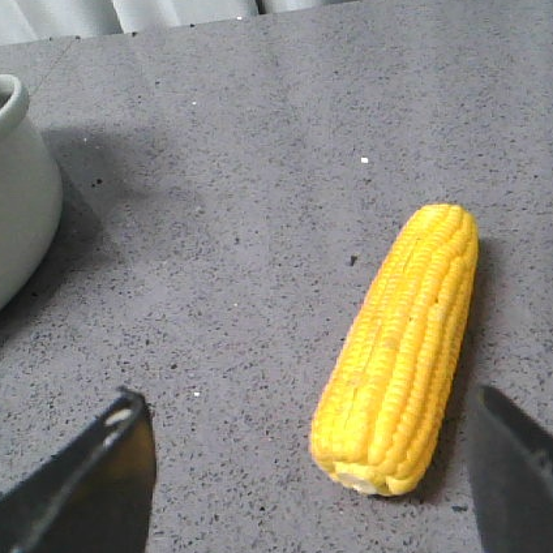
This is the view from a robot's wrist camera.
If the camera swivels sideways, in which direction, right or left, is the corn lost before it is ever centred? left
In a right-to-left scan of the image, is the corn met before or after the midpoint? before
